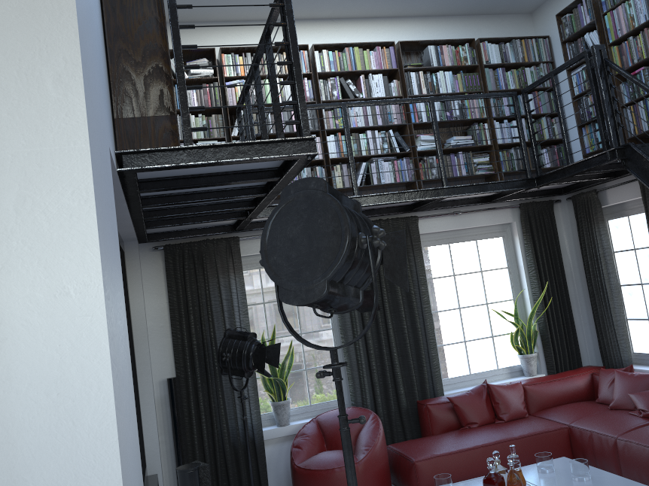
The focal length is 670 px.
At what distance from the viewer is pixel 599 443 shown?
17.5ft

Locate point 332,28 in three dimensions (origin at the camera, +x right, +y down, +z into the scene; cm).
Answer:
(8, -221, 678)

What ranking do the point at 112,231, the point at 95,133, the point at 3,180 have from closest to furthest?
the point at 3,180 → the point at 95,133 → the point at 112,231

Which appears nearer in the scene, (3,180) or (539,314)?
(3,180)

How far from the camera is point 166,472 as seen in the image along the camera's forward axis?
19.6 feet

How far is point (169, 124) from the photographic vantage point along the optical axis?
10.5ft

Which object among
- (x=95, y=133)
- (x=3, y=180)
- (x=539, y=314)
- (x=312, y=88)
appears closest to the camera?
(x=3, y=180)

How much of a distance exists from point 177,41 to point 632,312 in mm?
5396

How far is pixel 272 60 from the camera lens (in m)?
3.93

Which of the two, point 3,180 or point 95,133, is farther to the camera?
point 95,133

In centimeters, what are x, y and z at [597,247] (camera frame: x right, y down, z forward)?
(273, 5, 661)

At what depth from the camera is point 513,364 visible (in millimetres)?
7008

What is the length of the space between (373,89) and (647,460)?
3972mm

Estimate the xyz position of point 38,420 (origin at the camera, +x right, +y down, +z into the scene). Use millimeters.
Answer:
(-641, 399, 1544)

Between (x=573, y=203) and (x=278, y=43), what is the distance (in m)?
4.65

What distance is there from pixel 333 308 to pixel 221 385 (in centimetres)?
432

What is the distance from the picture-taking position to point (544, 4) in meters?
7.10

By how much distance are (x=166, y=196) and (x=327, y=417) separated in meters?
2.77

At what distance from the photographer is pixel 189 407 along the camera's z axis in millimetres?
5964

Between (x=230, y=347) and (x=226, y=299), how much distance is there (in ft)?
2.58

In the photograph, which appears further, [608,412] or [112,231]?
[608,412]

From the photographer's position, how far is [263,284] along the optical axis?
6481 mm

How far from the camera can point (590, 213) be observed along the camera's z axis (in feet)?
21.8
